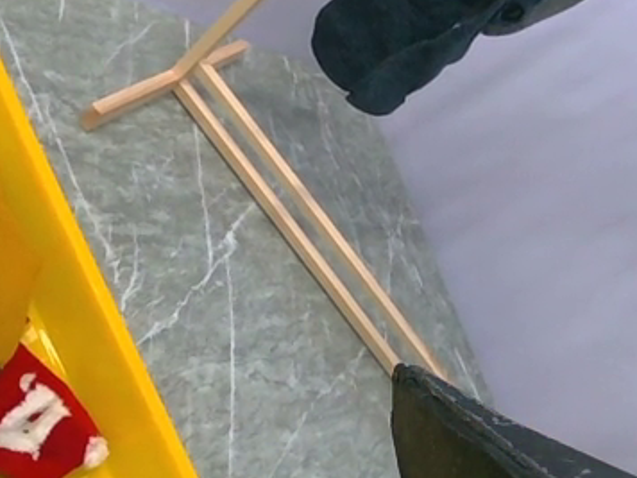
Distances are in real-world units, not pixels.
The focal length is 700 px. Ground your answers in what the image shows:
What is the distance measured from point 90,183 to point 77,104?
7.8 centimetres

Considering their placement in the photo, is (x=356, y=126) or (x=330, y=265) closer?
(x=330, y=265)

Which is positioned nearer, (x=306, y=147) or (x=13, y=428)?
(x=13, y=428)

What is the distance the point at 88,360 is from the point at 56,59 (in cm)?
28.6

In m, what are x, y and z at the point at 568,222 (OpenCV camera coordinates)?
(0.286, -0.017, 0.864)

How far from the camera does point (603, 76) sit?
85.4 centimetres

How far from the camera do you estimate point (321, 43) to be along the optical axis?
58.3cm

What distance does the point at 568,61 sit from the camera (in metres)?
0.878

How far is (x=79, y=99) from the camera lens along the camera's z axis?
578mm

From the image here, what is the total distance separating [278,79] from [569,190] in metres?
0.363

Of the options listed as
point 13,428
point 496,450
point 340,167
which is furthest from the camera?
point 340,167

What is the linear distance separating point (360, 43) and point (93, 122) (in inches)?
8.73

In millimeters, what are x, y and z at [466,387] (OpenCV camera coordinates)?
(169, 173, 832)

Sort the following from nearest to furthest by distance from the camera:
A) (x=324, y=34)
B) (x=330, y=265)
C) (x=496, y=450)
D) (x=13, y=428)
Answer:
(x=496, y=450), (x=13, y=428), (x=324, y=34), (x=330, y=265)

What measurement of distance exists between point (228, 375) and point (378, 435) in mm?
186

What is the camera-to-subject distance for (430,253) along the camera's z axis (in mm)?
928

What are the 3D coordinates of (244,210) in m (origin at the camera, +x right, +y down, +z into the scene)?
(-0.072, -0.027, 0.673)

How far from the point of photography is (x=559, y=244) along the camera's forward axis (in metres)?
0.867

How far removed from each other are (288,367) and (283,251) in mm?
126

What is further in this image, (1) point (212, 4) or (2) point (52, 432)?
(1) point (212, 4)

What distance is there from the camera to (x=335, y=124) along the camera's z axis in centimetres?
90.0

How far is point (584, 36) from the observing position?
0.870 metres

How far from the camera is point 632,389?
80.6 cm
